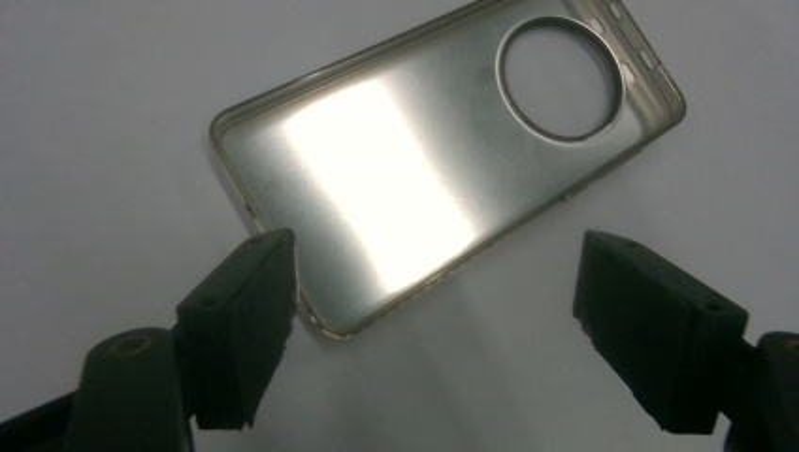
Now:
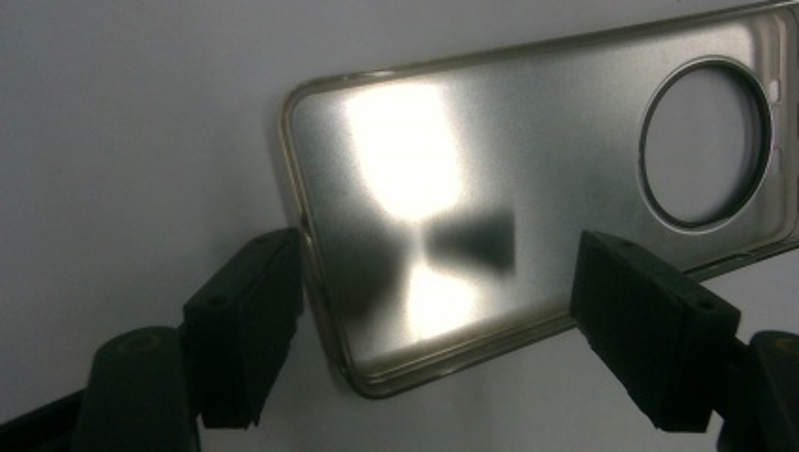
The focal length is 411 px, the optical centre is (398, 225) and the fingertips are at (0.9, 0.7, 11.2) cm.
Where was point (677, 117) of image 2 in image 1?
[528, 65]
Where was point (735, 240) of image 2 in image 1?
[628, 136]
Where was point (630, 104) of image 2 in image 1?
[482, 66]
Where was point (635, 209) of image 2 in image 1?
[524, 138]
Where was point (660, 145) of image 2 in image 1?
[523, 88]
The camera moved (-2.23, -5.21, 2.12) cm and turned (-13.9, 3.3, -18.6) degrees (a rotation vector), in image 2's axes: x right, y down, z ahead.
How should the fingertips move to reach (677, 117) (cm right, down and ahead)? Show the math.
Same point in image 1: (528, 65)
Lens distortion: small
Without the rotation = (528, 65) rotated by (13.9, -3.3, 18.6) degrees = (582, -3)
Disparity in y = -3 - 117 = -120 px
Pixels from centre = -3 - 225 = -228 px
Depth = (focal length * move down - pixels from centre * move ahead) / disparity = (411 * (-5.21) - (-228) * 2.12) / (-120) = (-2141.31 - (-483.36)) / (-120) = -1657.95 / (-120) = 13.8 cm
Right of the camera ≈ 9.5 cm
Down from the camera ≈ -3.7 cm
Offset = (right, down, depth) - fingertips = (9.5, -3.7, 13.8) - (0.9, 0.7, 11.2) = (8.6, -4.4, 2.6) cm
Between the fingers? no
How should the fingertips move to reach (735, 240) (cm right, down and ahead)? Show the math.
Same point in image 1: (628, 136)
Lens distortion: small
Without the rotation = (628, 136) rotated by (13.9, -3.3, 18.6) degrees = (644, 110)
Disparity in y = 110 - 240 = -130 px
Pixels from centre = 110 - 225 = -115 px
Depth = (focal length * move down - pixels from centre * move ahead) / disparity = (411 * (-5.21) - (-115) * 2.12) / (-130) = (-2141.31 - (-243.8)) / (-130) = -1897.51 / (-130) = 14.6 cm
Right of the camera = (x - centre x) * depth / focal length = (735 - 398) * 14.6 / 411 = 12.0 cm
Down from the camera = (y - centre y) * depth / focal length = (240 - 225) * 14.6 / 411 = 0.5 cm
Offset = (right, down, depth) - fingertips = (12.0, 0.5, 14.6) - (0.9, 0.7, 11.2) = (11.1, -0.2, 3.4) cm
Between the fingers? no
